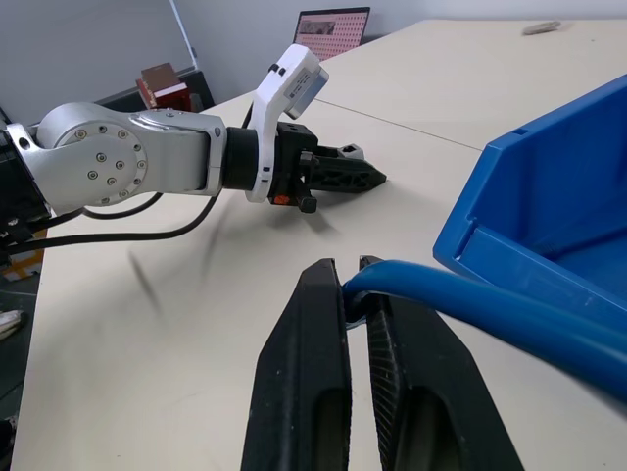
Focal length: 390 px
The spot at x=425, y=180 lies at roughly 12.8 in from the camera.
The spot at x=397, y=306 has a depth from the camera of 2.8 in.
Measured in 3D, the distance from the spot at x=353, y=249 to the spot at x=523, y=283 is 5.1 in.
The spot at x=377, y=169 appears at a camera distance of 14.1 in.
